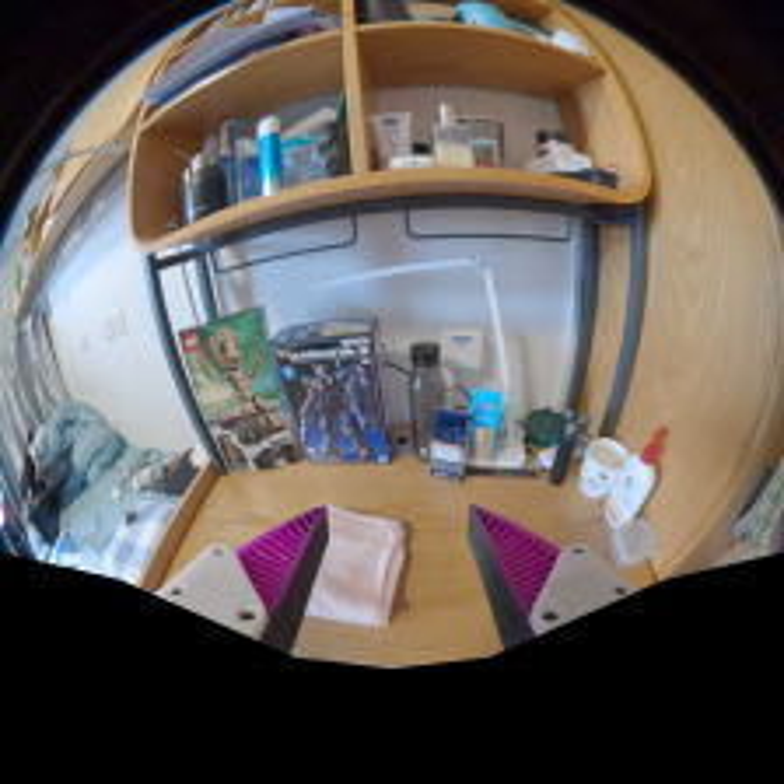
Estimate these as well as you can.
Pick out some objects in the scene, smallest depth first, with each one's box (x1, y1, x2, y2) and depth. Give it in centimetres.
- blue spray can: [259, 116, 284, 196], 30.3 cm
- dark gray water bottle: [192, 150, 228, 220], 30.6 cm
- clear plastic container: [280, 136, 312, 189], 32.8 cm
- white glue bottle: [606, 427, 665, 528], 36.7 cm
- folded pink cloth: [304, 508, 406, 626], 44.6 cm
- white cup: [578, 438, 626, 497], 46.7 cm
- blue robot model box: [270, 318, 388, 462], 54.7 cm
- light blue box: [472, 388, 504, 458], 55.4 cm
- dark gray water bottle: [410, 343, 444, 462], 57.3 cm
- white desk lamp: [312, 256, 525, 469], 61.3 cm

